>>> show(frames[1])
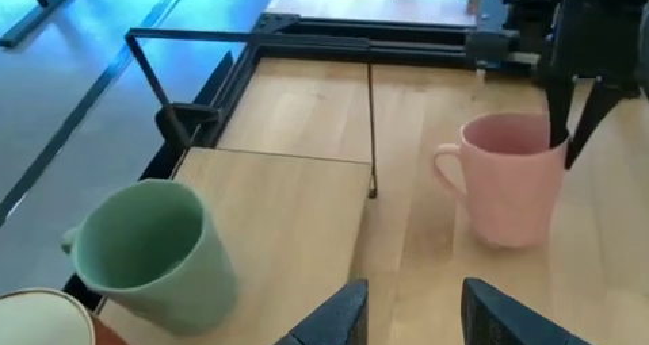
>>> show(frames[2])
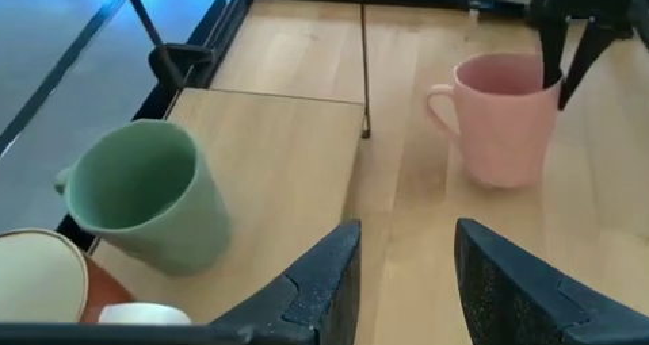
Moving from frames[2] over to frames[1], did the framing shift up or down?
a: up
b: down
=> a
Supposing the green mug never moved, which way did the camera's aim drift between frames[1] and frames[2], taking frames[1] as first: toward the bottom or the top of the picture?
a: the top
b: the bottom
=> b
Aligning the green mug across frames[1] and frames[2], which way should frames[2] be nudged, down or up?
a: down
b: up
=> a
